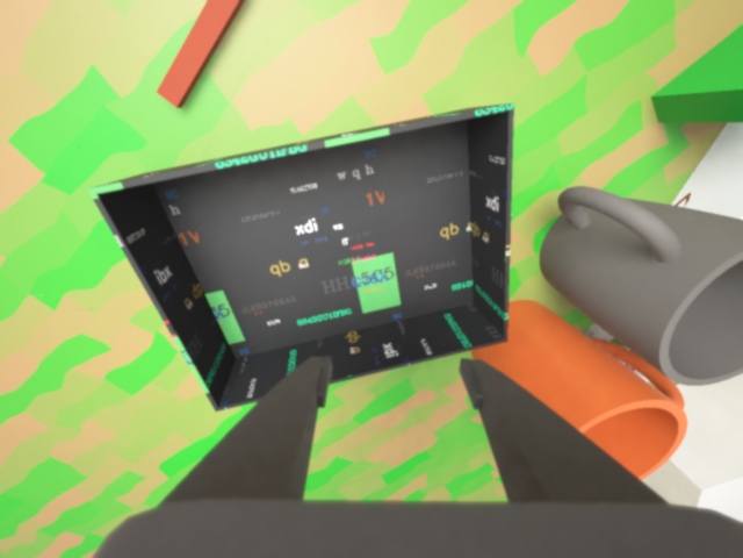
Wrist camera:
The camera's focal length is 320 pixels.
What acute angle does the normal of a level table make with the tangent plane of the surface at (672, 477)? 0°
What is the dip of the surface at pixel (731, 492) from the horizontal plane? 0°
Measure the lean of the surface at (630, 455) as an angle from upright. 1°
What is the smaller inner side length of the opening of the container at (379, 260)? 0.130 m
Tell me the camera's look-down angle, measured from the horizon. 63°
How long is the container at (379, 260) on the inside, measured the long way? 0.181 m
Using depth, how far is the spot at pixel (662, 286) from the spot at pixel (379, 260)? 0.147 m
